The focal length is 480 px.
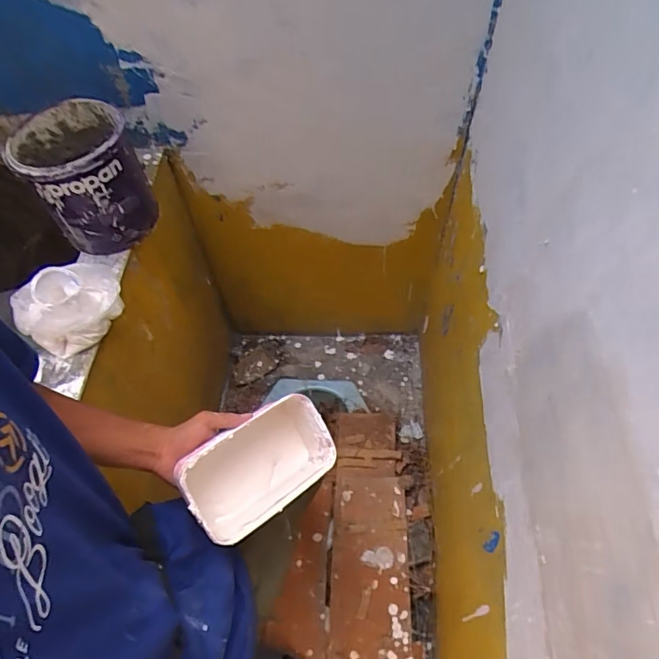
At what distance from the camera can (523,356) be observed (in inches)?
24.51

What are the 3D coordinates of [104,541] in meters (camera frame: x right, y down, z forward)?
(-0.198, 0.187, 0.408)

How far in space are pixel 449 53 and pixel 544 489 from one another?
736 millimetres

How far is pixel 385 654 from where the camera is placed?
111.9cm

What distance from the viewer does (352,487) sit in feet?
4.171

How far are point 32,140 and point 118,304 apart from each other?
314 millimetres

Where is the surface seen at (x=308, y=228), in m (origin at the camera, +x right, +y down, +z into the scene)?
(-0.053, -0.247, 1.176)

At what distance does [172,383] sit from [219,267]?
0.381 m

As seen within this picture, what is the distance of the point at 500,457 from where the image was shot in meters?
0.714

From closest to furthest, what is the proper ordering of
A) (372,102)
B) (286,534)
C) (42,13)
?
1. (286,534)
2. (42,13)
3. (372,102)

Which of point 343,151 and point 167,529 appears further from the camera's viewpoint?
point 343,151

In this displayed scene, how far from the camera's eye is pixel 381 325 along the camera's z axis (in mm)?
1533

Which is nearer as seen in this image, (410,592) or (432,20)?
(432,20)

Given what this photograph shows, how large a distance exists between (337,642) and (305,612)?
10.2 cm

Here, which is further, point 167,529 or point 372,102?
point 372,102

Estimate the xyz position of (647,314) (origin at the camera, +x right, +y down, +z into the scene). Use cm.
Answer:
(24.1, -1.1, 36.9)

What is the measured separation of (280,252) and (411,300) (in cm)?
41.4

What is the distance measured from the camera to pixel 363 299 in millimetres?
1463

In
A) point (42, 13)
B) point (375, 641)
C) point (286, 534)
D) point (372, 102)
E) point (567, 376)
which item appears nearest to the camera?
point (567, 376)

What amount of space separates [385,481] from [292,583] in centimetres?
35.3

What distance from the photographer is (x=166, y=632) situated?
16.29 inches

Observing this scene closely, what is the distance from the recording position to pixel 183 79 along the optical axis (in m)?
0.873

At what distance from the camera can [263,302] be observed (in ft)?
4.764
